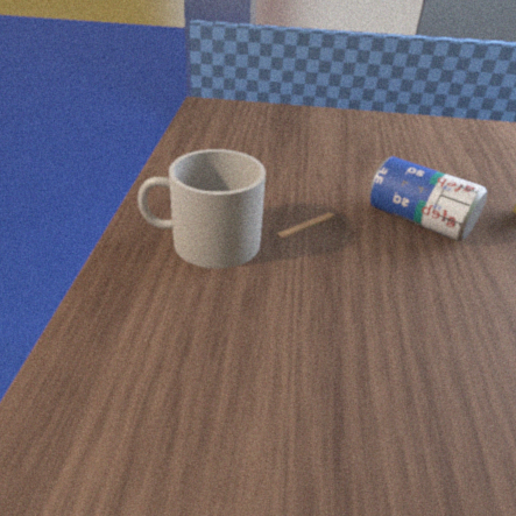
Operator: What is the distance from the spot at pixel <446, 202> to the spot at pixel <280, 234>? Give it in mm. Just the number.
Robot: 191
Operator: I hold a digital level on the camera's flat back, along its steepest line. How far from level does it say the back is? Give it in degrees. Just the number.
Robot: 53
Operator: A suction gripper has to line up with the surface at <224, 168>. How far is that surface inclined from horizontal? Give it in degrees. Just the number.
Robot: 90
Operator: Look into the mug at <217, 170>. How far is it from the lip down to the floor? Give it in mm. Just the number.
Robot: 89
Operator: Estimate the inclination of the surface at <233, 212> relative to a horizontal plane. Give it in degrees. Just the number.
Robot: 90
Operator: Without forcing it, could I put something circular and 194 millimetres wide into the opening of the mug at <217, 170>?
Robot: no
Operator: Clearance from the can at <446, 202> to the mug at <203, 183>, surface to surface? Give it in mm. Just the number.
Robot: 150
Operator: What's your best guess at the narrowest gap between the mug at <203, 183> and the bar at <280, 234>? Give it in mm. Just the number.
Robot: 23
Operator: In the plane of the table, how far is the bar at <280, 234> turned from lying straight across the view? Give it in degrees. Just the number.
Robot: 38
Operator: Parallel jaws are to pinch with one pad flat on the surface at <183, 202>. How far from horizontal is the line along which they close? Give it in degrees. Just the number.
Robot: 0
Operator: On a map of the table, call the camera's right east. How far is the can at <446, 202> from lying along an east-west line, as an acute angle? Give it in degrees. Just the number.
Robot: 38
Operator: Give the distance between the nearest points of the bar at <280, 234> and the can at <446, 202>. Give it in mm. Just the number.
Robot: 48
